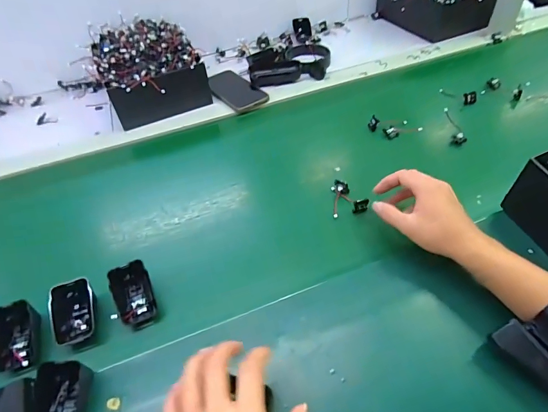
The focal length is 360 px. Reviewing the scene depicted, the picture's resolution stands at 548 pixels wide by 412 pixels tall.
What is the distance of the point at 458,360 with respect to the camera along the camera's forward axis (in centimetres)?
37.6

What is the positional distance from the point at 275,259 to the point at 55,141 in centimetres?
49.0

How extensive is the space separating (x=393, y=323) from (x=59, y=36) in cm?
153.6

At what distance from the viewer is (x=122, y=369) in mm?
376

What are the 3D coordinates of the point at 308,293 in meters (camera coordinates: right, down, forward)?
(0.043, 0.109, 0.447)

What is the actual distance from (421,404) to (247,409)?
0.20 metres

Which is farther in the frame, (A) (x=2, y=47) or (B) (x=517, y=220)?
(A) (x=2, y=47)

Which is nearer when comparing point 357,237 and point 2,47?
point 357,237

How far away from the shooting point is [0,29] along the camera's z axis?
1.25 meters

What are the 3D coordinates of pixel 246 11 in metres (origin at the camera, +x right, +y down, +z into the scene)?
(-0.110, -0.785, 1.450)

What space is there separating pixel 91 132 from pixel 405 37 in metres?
0.76

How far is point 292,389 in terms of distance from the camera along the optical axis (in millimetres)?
358

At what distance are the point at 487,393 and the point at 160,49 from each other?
0.73 meters

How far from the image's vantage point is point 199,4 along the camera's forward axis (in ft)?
4.78

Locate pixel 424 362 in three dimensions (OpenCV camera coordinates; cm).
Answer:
(15.9, 16.5, 37.9)

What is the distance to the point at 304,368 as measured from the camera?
370 mm

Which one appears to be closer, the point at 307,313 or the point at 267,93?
the point at 307,313

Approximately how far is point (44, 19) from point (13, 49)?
0.503 feet

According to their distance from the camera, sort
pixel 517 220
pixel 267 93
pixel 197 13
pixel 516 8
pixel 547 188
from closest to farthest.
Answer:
pixel 547 188 → pixel 517 220 → pixel 267 93 → pixel 516 8 → pixel 197 13

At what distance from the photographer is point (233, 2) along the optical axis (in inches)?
56.56

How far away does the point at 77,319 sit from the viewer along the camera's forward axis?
1.356ft

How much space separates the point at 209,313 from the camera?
463 millimetres

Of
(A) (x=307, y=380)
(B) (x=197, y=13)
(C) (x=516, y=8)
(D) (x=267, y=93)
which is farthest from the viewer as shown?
(B) (x=197, y=13)
